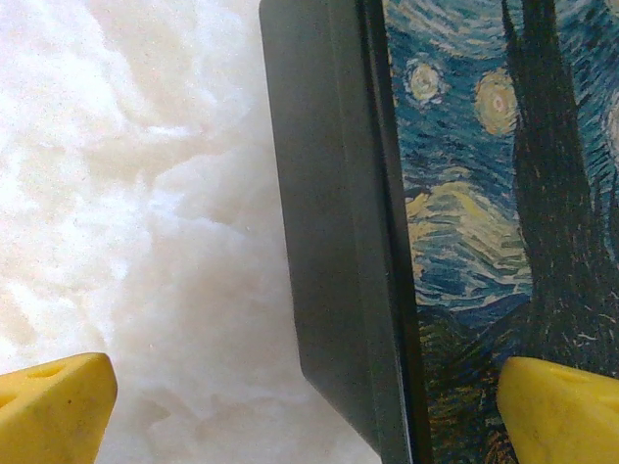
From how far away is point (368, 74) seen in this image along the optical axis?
0.255ft

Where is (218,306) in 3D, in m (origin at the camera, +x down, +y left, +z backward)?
(0.030, 0.037, -0.154)

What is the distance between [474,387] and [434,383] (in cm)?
1.2

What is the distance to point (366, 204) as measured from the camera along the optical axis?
8.3 centimetres

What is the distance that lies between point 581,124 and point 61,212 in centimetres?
16.5

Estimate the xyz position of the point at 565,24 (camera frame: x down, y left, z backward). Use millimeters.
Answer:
(-52, -65, -98)

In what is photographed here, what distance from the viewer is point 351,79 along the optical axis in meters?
0.083

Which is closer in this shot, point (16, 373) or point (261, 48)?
point (16, 373)

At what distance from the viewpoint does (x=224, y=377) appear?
0.155m

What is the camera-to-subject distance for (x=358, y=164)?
0.084 meters

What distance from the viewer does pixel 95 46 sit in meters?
0.140

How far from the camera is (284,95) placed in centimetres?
14.0

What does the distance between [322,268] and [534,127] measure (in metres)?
0.068

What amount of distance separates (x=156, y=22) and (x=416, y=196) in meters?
0.128

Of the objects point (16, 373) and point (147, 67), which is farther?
point (147, 67)

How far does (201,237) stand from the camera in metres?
0.152

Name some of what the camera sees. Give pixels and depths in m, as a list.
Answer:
- pale table (143,193): 0.145 m

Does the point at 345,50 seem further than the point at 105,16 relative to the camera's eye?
No
